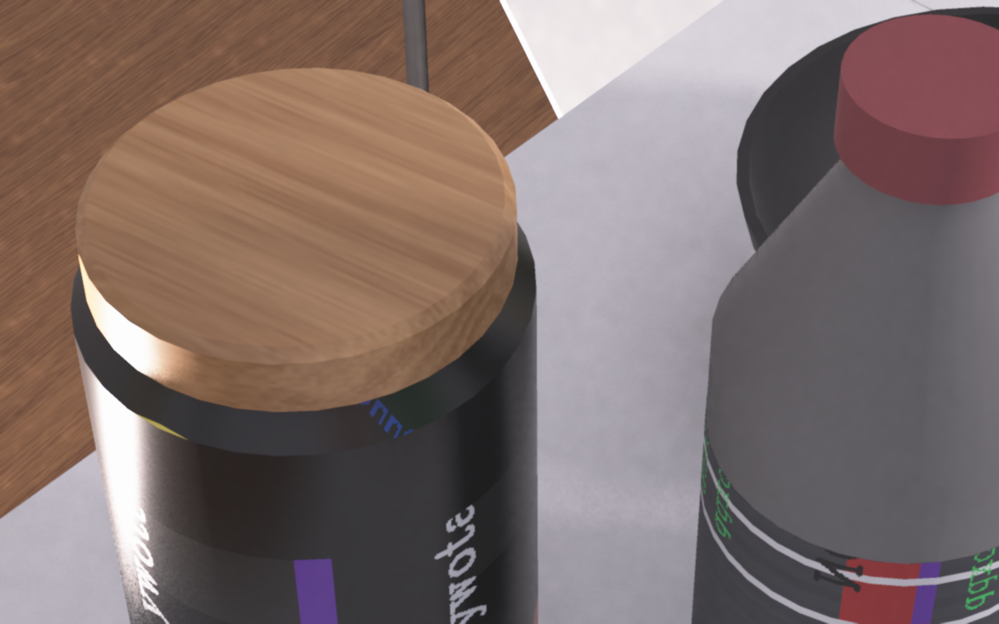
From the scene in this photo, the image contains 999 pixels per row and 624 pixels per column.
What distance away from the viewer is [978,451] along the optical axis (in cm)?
37.8

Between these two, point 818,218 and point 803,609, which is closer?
point 818,218

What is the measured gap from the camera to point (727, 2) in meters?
0.688

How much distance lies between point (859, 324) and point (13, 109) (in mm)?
2506

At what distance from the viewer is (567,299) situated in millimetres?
601

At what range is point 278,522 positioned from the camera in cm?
40.1

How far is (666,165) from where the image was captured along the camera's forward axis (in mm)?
637

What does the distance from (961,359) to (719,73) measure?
0.302 metres

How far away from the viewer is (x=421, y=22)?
109.3cm

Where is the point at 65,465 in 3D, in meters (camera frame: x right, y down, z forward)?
(-0.433, 0.153, 2.386)

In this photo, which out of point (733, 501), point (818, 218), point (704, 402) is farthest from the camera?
point (704, 402)

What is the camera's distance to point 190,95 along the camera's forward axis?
0.424 m

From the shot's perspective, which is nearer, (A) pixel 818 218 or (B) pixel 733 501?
(A) pixel 818 218

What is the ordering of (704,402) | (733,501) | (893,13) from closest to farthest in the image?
1. (733,501)
2. (704,402)
3. (893,13)

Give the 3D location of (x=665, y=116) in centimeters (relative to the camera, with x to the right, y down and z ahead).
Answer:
(4.5, -5.3, 65.2)

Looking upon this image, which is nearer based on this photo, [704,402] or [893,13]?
[704,402]

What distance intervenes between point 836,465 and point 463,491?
6.8 centimetres

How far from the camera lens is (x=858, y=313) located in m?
0.373

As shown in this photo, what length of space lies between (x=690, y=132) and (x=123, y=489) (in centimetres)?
26.9

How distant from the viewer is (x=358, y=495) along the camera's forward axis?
0.398m

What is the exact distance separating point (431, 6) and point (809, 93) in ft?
7.722

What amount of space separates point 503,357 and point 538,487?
0.156 metres

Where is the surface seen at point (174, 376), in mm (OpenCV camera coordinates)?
(-53, 10, 388)
